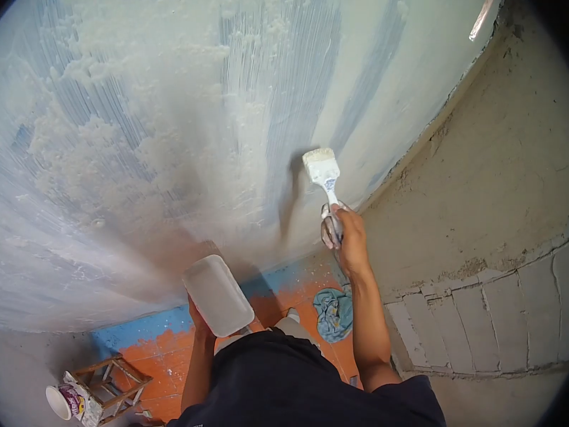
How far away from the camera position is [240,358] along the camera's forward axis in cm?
40.5

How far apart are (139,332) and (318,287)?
1456mm

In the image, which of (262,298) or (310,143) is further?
(262,298)

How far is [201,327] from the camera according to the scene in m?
0.468

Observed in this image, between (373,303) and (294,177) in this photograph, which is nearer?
(373,303)

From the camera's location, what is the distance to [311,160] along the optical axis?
0.363m

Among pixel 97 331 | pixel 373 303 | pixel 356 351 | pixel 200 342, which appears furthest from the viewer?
pixel 97 331

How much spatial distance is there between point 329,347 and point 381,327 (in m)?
1.186

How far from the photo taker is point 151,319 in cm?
129.1

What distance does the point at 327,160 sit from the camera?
37.5cm

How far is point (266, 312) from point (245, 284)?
0.906 feet

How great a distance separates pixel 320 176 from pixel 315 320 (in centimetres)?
139.2

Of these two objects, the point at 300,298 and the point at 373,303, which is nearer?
the point at 373,303

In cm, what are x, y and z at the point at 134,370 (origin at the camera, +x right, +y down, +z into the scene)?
(-115.5, 123.6, 107.6)

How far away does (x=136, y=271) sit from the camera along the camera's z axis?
0.525 m

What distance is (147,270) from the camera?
0.560m

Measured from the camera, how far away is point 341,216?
0.349m

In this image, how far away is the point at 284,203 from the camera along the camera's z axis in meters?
0.601

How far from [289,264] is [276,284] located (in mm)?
182

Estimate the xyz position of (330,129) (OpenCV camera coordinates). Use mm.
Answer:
(87, -156, 383)

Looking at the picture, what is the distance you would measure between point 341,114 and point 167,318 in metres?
1.684

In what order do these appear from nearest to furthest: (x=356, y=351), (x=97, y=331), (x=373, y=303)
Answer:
(x=373, y=303) < (x=356, y=351) < (x=97, y=331)

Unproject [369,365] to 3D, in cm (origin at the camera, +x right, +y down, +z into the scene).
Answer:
(18.9, 31.9, 35.8)
